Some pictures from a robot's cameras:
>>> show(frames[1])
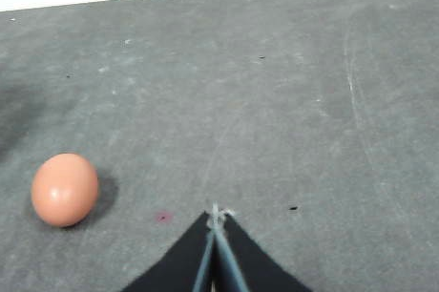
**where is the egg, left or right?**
Left

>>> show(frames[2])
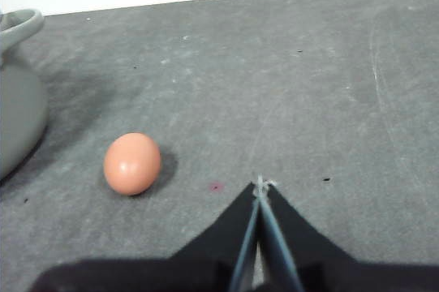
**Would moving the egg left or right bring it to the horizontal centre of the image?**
Right

